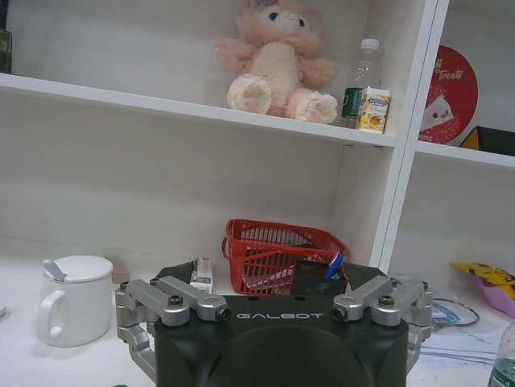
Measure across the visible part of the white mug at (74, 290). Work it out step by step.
Physical size ≈ 12.2 cm
Opposite edges: (74, 255), (74, 345)
Apparent size = 345 − 255 = 90 px
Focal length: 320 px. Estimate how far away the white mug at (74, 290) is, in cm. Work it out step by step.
Distance = focal length × physical size / apparent size = 320 × 12.2 / 90 = 43.4 cm
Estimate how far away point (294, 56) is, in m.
0.619
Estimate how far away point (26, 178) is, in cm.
72.3
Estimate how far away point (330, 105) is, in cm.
54.4
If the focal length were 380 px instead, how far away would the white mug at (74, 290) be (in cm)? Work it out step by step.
Distance = focal length × physical size / apparent size = 380 × 12.2 / 90 = 51.5 cm
